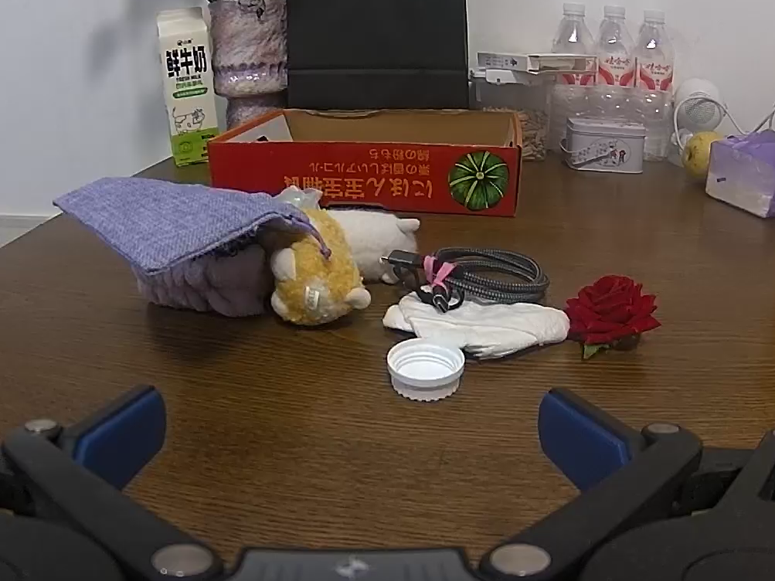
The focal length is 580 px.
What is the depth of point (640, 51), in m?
0.731
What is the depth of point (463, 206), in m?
0.557
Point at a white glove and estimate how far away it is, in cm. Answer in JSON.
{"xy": [481, 325], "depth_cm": 33.7}
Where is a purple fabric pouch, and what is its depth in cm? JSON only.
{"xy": [175, 221], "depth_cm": 29.0}
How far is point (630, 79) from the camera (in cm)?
73.0
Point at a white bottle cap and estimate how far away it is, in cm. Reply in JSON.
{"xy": [424, 371], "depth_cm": 29.3}
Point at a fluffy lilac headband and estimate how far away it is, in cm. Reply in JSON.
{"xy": [209, 289], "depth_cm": 37.4}
